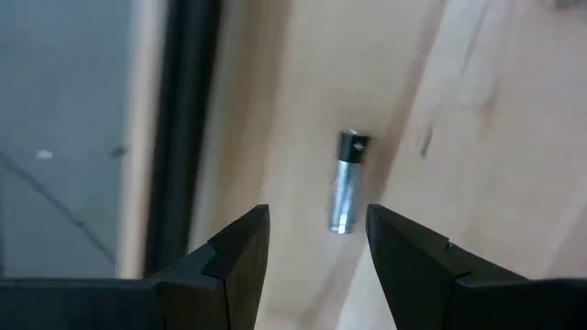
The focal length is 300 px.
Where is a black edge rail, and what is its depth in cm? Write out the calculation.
Location: (184, 137)
Endpoints: (156, 135), (202, 139)
Size in the image = √((202 - 156)² + (139 - 135)²) = 46 px
Real size ≈ 2.2 cm
Distance = focal length · real size / size in the image = 300 · 2.2 / 46 = 14.3 cm
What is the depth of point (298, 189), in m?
0.152
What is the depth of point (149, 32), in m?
0.130
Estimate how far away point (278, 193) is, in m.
0.155
